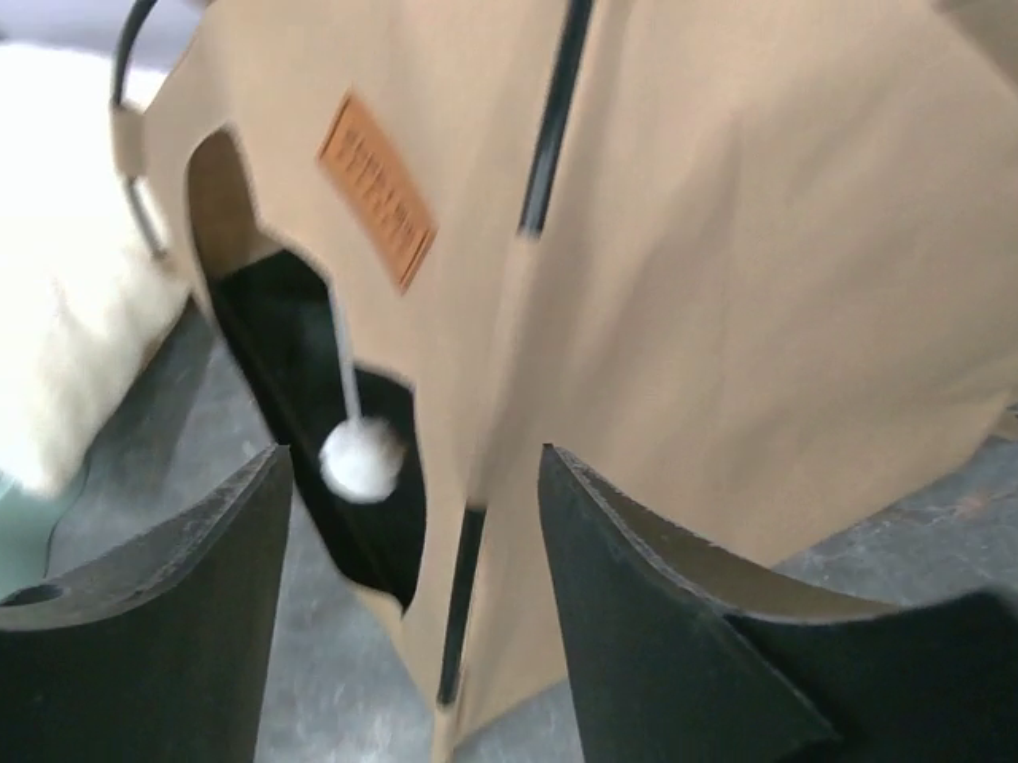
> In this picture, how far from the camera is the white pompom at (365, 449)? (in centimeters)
about 32.5 cm
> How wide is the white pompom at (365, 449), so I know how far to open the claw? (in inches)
about 1.6 in
